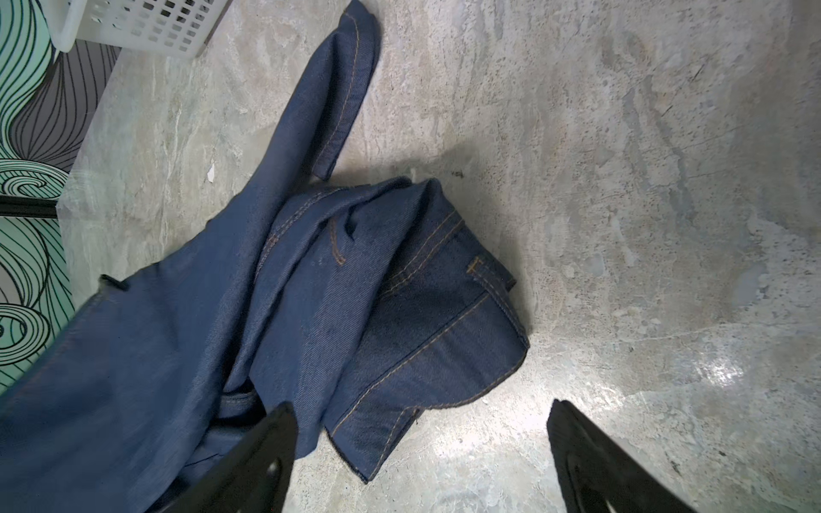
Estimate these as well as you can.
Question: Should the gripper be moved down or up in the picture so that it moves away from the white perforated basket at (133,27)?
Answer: down

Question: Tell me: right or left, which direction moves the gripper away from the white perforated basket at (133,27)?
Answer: right

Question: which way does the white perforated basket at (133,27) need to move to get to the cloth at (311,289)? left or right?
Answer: right

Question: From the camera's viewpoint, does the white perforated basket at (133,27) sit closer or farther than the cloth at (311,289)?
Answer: farther

